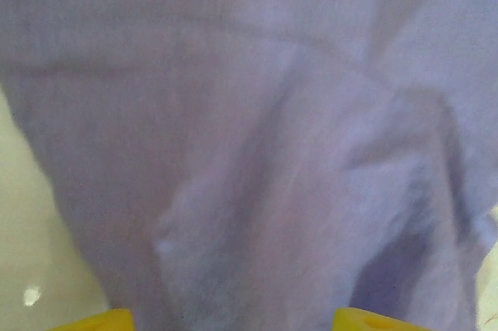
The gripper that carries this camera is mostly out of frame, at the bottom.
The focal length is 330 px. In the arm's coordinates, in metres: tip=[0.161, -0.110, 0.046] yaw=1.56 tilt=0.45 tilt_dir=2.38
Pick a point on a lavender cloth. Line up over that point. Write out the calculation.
Lavender cloth: pixel (264, 164)
Where the gripper would land: (206, 285)
Offset right in the image ≈ 0.022 m
Offset up in the image ≈ 0.044 m
Image right, in the arm's axes = (cos(yaw), sin(yaw)) = (cos(1.56), sin(1.56)) = (0.011, 1.000)
Image up, in the arm's axes = (-sin(yaw), cos(yaw)) = (-1.000, 0.011)
Move = offset right · image right + offset up · image up = 0.022 · (0.011, 1.000) + 0.044 · (-1.000, 0.011) = (-0.044, 0.022) m
New position = tip + move = (0.161, -0.110) + (-0.044, 0.022) = (0.117, -0.088) m
Distance to move = √((-0.044)² + 0.022²) = 0.049 m
Lined up to begin with (within 0.02 m)? 0.049 ≥ 0.02, so no
